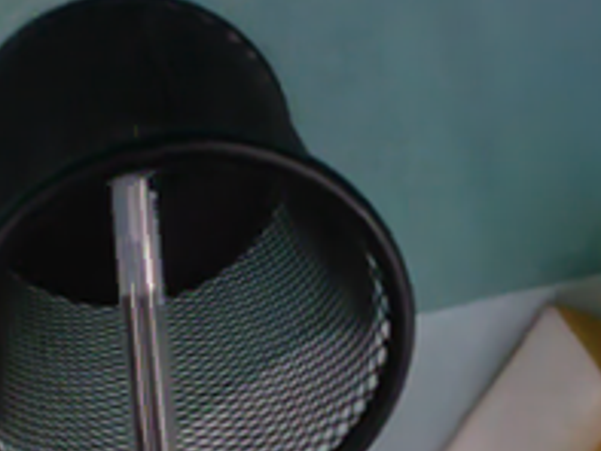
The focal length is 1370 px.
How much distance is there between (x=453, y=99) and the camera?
1.164 ft

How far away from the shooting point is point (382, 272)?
0.262m

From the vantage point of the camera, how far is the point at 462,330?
38.8 centimetres

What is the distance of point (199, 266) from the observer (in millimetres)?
353

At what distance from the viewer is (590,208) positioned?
1.244ft

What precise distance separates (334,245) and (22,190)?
0.083 metres

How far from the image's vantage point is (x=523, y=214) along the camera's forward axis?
37.5 cm

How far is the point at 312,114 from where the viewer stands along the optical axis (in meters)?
0.347

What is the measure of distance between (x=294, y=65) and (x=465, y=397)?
0.116 meters

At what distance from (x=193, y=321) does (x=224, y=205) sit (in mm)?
30

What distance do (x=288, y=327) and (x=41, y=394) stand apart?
6.2cm

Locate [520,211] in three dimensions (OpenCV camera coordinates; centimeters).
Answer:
(5.8, -0.3, 37.4)

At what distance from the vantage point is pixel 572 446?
359 mm

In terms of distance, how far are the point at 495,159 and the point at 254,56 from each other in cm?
7.6

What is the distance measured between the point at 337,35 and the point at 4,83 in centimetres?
8.5

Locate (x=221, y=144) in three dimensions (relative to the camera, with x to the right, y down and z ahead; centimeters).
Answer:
(-1.3, -1.4, 23.5)

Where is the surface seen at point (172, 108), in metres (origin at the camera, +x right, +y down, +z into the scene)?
(-0.023, -0.021, 0.251)

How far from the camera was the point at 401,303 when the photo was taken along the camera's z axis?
0.264 meters
